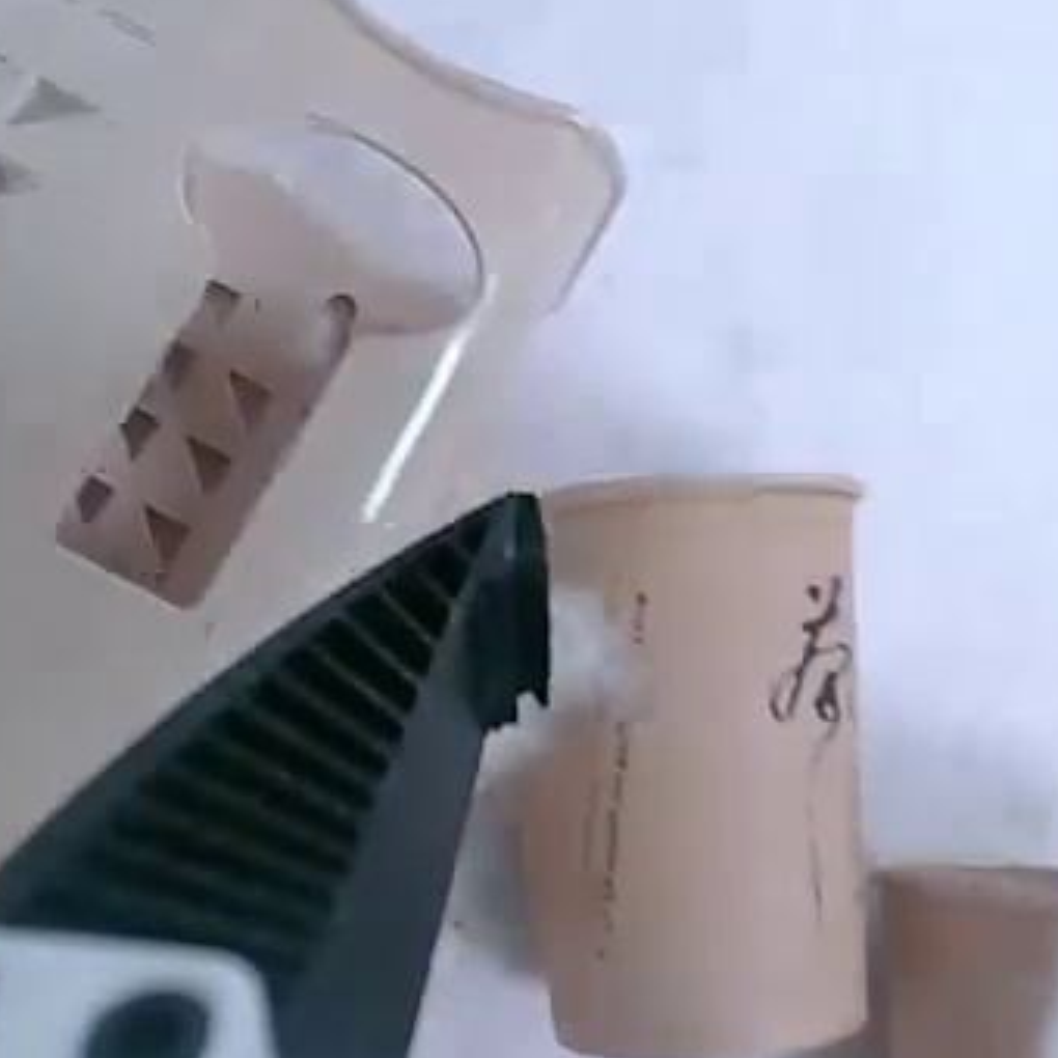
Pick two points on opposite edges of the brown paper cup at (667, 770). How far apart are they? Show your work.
Actual size ≈ 5.2 cm
Edge pixels: (535, 773), (858, 767)
Size in the image = √((858 - 535)² + (773 - 767)²) = 323 px
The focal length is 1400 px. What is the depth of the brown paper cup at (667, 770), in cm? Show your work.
Distance = focal length · actual size / size in the image = 1400 · 5.2 / 323 = 22.5 cm
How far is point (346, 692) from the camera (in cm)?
10.4
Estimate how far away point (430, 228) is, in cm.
29.7
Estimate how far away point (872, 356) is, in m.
0.319
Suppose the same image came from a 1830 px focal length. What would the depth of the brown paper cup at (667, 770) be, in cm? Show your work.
Distance = focal length · actual size / size in the image = 1830 · 5.2 / 323 = 29.5 cm
